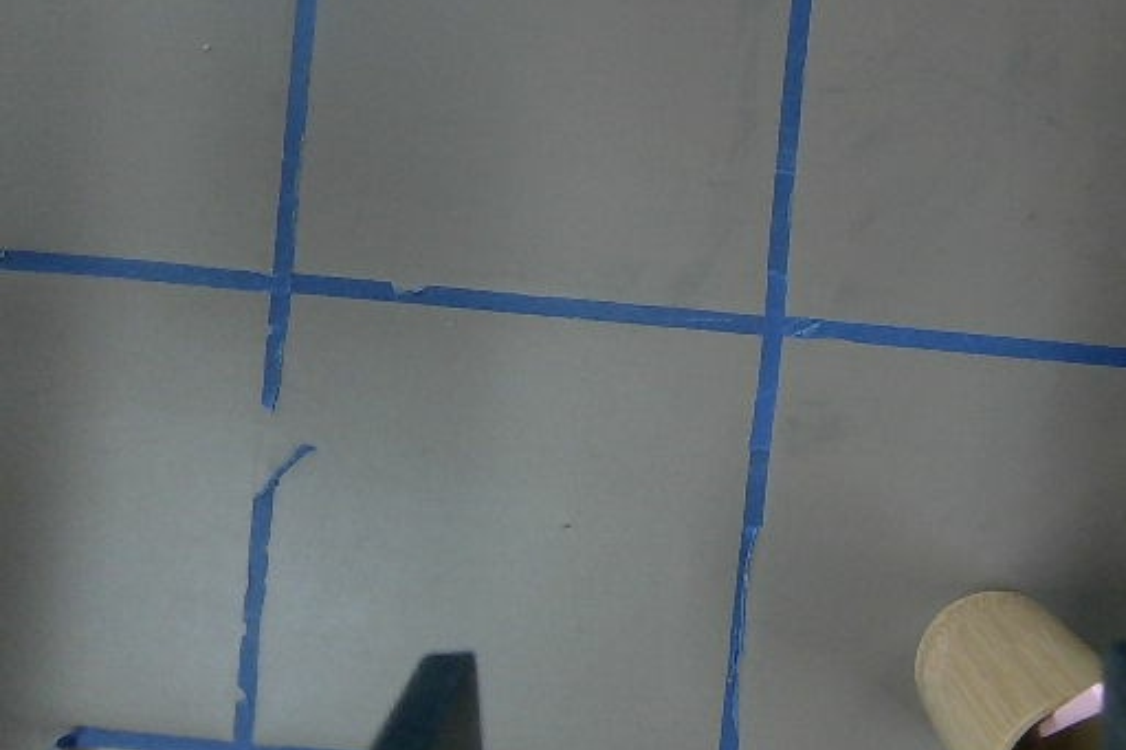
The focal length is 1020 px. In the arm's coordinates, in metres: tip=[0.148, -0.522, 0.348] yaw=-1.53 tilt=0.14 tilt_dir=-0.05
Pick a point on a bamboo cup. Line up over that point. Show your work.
Bamboo cup: at (999, 663)
Spot straight below the gripper: (727, 435)
Offset right in the picture ≈ 0.112 m
Offset up in the picture ≈ -0.092 m
Picture right, in the arm's axes = (cos(yaw), sin(yaw)) = (cos(-1.53), sin(-1.53)) = (0.041, -0.999)
Picture up, in the arm's axes = (-sin(yaw), cos(yaw)) = (0.999, 0.041)
Move = offset right × picture right + offset up × picture up = 0.112 × (0.041, -0.999) + (-0.092) × (0.999, 0.041) = (-0.087, -0.116) m
New position = tip + move = (0.148, -0.522) + (-0.087, -0.116) = (0.061, -0.638) m
Length of the move = √((-0.087)² + (-0.116)²) = 0.145 m
Already lined up (within 0.02 m)? 0.145 ≥ 0.02, so no
